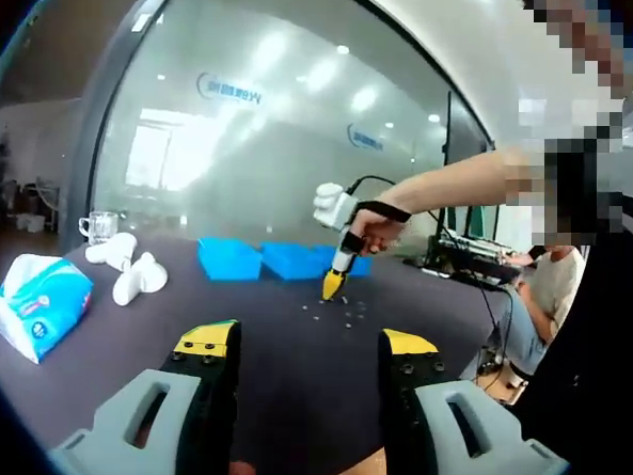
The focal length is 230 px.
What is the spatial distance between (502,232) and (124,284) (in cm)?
439.4

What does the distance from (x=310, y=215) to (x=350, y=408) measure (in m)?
0.763

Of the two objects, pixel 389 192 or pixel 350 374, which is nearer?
pixel 350 374

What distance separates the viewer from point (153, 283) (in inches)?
11.11

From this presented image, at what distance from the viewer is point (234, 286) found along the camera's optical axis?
40.0cm

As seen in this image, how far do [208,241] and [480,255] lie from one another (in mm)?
969

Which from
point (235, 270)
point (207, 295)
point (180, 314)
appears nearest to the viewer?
point (180, 314)

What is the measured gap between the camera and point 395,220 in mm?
359

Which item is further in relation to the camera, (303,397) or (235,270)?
(235,270)

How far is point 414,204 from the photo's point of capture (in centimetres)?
34.7

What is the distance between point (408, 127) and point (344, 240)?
112.0 centimetres

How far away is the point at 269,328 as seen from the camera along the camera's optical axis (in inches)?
11.15

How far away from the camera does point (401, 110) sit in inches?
42.54

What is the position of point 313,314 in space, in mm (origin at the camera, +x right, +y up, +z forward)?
(-5, -123, 348)

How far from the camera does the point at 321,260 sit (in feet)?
1.762

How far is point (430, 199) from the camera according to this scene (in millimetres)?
331

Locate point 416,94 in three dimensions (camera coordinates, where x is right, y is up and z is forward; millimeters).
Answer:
(654, 917, 1147)

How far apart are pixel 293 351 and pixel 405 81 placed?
147.6 centimetres

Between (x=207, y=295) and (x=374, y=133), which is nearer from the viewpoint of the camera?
(x=207, y=295)

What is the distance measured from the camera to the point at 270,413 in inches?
5.57

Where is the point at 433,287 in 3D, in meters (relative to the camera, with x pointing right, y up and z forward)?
(0.347, -0.150, 0.595)

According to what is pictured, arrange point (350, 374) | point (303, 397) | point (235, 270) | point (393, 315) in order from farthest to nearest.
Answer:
point (235, 270) → point (393, 315) → point (350, 374) → point (303, 397)

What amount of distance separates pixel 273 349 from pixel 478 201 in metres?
0.367
